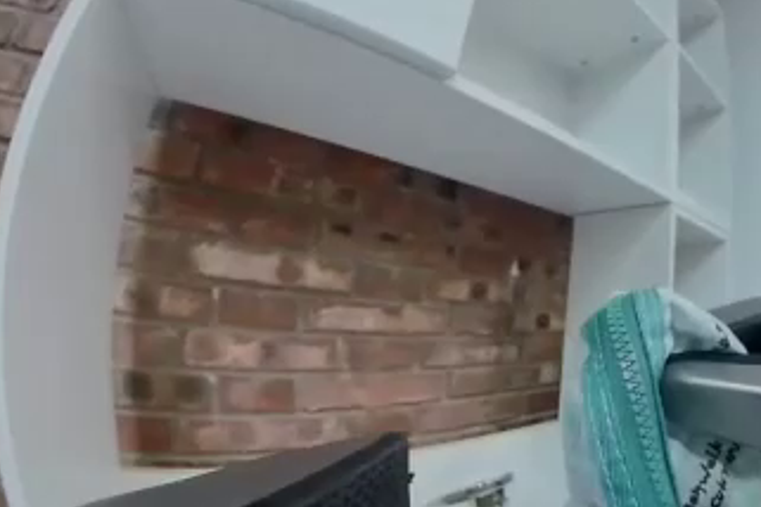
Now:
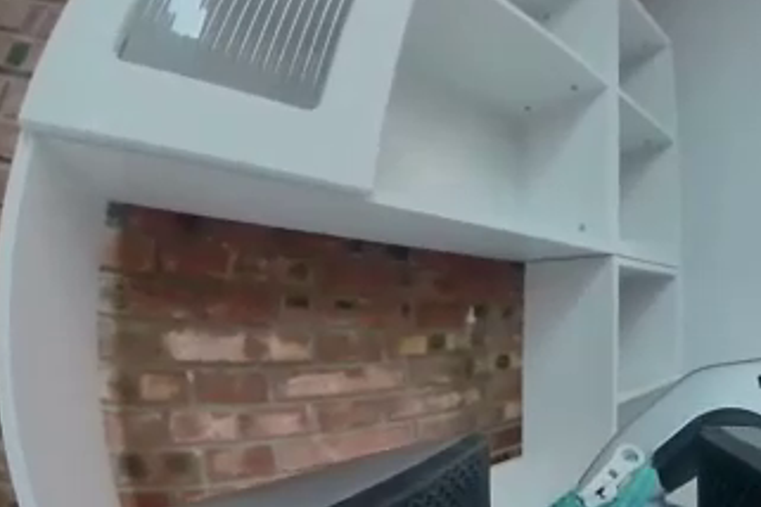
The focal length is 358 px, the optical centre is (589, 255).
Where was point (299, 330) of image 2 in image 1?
[339, 259]
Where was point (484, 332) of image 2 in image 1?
[526, 288]
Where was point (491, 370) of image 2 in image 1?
[531, 329]
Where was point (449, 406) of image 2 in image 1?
[486, 359]
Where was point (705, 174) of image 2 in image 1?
[755, 146]
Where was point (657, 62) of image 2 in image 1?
[712, 32]
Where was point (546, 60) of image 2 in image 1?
[611, 7]
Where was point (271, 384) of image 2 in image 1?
[302, 313]
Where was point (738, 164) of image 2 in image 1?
out of view
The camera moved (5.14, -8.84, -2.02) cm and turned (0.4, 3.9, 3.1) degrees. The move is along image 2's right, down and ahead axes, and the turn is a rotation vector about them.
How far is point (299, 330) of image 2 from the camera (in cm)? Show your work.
In image 1: (339, 259)
Lens distortion: too large to triangulate
Estimated depth ≈ 46.2 cm
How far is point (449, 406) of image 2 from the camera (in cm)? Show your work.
In image 1: (486, 359)
Lens distortion: too large to triangulate
Estimated depth ≈ 66.3 cm
